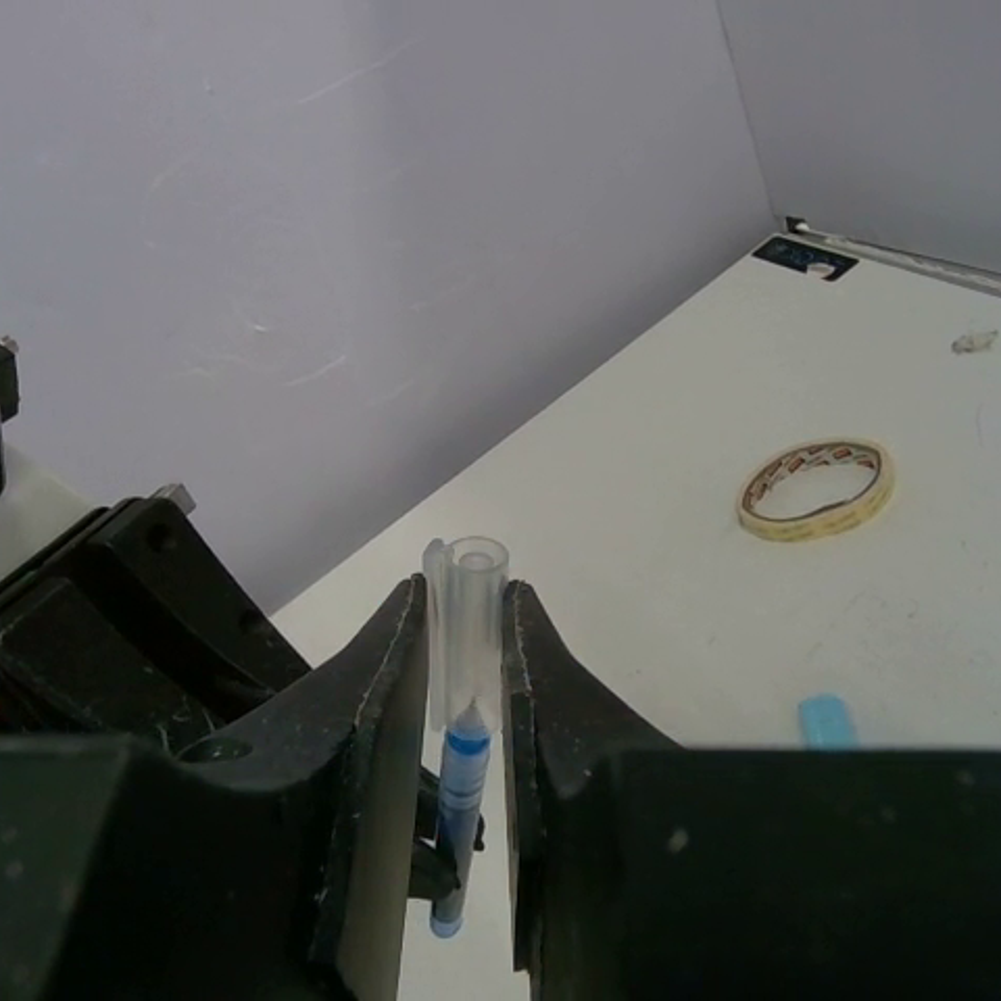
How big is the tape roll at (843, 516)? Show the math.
True size: about 10.3 cm
Edges: (738, 503), (894, 475)
Size in the image = sqrt((894 - 738)^2 + (503 - 475)^2) = 158 px
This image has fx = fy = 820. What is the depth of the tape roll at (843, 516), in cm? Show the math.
Depth = focal length * true size / size in the image = 820 * 10.3 / 158 = 53.5 cm
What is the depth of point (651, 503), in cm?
63.6
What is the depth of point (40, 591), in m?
0.189
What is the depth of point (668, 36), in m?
0.710
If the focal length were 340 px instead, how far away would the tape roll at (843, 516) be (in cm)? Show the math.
Depth = focal length * true size / size in the image = 340 * 10.3 / 158 = 22.2 cm
